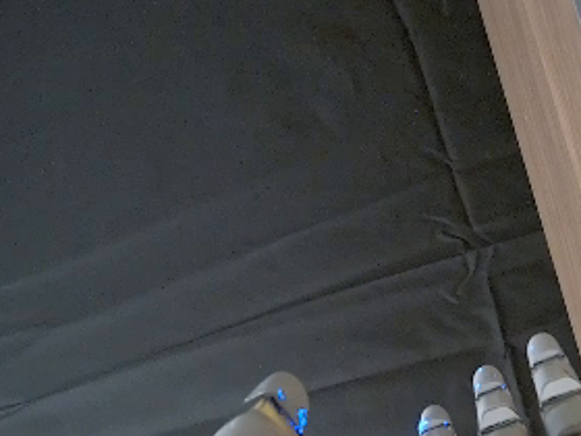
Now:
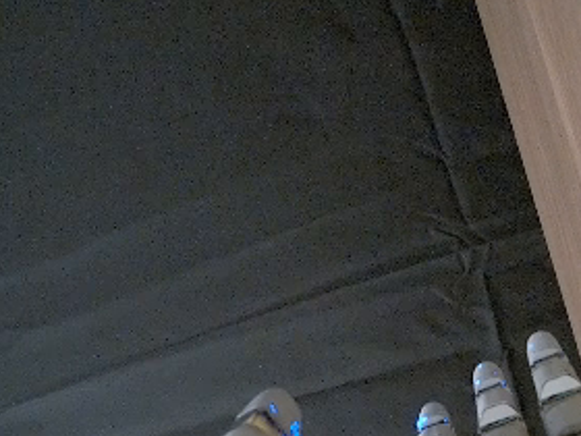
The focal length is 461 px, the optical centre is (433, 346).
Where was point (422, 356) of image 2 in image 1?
[427, 354]
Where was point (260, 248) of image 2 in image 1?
[271, 249]
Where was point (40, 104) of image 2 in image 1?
[55, 107]
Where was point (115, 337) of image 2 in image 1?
[132, 335]
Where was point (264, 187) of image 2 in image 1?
[274, 190]
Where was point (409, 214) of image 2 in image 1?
[415, 217]
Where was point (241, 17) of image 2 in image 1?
[251, 22]
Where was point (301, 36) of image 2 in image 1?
[310, 41]
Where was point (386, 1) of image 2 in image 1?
[393, 6]
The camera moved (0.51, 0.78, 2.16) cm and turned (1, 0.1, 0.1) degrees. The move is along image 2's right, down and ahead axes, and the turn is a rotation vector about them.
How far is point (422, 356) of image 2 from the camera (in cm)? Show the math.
Same point in image 1: (427, 354)
Lens distortion: small
Without the rotation = (427, 354) rotated by (-1, -0.1, -0.1) degrees = (426, 362)
Parallax in y = 362 - 356 = 6 px, too small to triangulate
Estimated depth ~ 52.5 cm
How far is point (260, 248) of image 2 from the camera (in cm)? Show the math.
Same point in image 1: (271, 249)
Lens distortion: small, but non-square pixels can throw off triangulation
Estimated depth ~ 56.8 cm
